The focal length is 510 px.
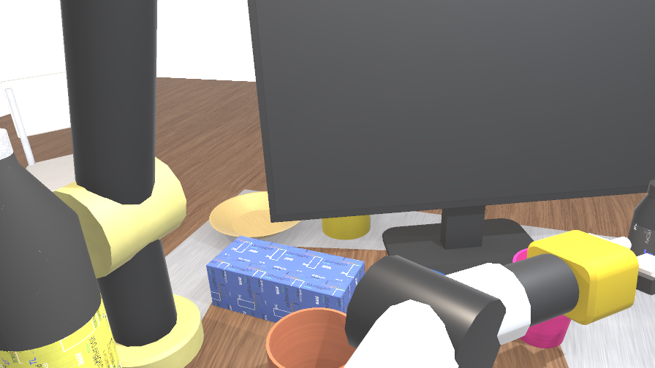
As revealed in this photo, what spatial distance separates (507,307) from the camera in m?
0.35

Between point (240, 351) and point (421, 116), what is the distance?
1.183 feet

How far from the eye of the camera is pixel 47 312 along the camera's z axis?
377mm

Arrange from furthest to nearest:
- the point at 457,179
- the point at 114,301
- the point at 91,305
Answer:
the point at 457,179 > the point at 114,301 > the point at 91,305

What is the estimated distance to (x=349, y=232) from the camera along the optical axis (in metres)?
0.80

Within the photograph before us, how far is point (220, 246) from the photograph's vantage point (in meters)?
0.80

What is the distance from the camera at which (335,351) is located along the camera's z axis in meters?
0.53

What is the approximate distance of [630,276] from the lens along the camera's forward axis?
392 mm

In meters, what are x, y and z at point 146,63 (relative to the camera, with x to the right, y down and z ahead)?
(-0.152, -0.102, 0.426)

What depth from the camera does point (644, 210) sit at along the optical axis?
0.64 m

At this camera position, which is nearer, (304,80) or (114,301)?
(114,301)

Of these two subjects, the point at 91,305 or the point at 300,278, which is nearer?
the point at 91,305

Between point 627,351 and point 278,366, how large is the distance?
39.2cm

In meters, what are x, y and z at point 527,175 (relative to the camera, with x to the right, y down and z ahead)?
(0.273, -0.011, 0.692)

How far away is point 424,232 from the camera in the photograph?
2.594ft

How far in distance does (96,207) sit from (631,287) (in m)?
0.46

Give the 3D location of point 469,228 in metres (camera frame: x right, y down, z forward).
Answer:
(0.205, 0.065, 0.732)

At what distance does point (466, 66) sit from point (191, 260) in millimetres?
480

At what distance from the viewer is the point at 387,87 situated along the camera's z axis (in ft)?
2.05

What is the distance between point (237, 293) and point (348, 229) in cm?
22.4

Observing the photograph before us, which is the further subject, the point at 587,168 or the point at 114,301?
the point at 587,168

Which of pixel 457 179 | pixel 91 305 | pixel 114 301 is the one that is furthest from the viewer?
pixel 457 179

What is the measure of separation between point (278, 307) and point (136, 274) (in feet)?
0.58
